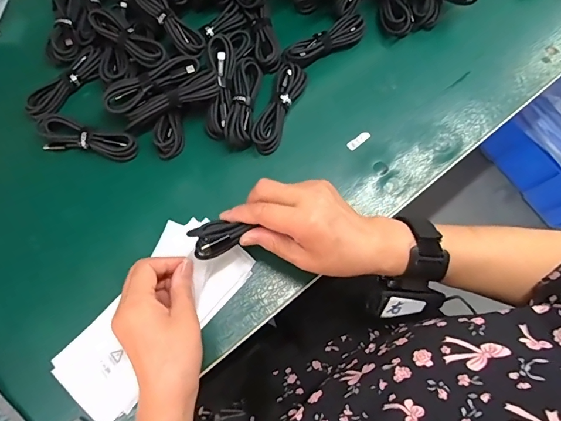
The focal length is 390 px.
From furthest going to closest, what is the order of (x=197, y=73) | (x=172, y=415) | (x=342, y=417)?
(x=197, y=73)
(x=172, y=415)
(x=342, y=417)

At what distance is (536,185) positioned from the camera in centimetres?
117.0

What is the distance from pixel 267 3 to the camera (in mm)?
472

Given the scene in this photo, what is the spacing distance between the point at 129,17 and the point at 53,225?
26.4 centimetres

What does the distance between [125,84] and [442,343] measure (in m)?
0.381

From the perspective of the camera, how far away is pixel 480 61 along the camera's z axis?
0.484m

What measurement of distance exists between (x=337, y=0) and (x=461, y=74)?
17.3cm

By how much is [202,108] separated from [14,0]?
1.013 feet

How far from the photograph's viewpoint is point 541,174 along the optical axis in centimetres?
112.6

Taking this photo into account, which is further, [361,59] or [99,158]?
[361,59]

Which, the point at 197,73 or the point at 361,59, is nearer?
the point at 197,73

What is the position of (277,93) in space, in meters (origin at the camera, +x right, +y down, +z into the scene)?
(-0.005, -0.134, 0.441)

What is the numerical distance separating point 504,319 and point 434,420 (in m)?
0.089

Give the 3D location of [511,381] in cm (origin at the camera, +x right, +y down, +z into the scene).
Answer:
(12.4, 9.1, 23.0)

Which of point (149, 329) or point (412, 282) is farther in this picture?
point (412, 282)

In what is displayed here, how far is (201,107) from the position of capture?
44.3 cm

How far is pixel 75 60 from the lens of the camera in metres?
0.446

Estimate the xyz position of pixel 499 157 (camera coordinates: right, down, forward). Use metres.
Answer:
(0.644, -0.164, 1.220)

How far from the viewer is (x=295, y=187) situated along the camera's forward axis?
1.094 feet

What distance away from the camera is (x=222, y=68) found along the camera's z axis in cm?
43.4

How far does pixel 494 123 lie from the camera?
46.0 centimetres

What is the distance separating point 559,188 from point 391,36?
0.863 meters

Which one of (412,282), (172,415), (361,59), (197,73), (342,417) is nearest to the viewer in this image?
(342,417)
